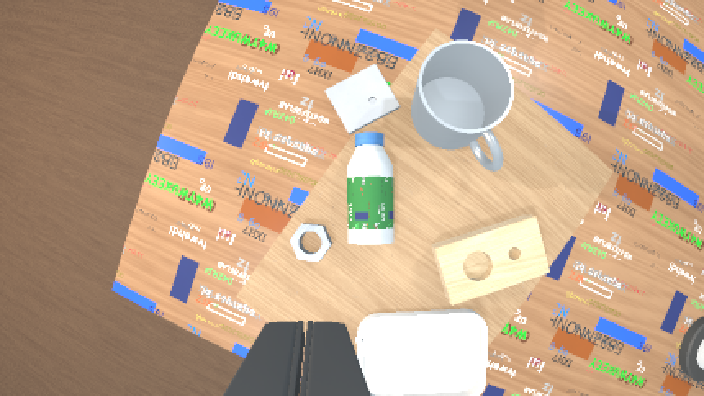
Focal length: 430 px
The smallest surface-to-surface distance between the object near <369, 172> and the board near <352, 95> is 10 mm.
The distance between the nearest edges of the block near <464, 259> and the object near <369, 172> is 41 mm.
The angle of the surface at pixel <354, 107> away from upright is 90°.
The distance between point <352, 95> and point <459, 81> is 119 mm.
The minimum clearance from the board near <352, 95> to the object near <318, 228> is 103 mm.
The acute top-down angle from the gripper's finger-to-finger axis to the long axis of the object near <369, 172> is 90°.
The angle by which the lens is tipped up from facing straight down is 4°.
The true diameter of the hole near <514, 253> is 13 mm.
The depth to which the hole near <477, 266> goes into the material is 18 mm.
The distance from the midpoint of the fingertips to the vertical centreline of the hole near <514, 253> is 155 mm.
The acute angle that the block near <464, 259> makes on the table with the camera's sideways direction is 18°.
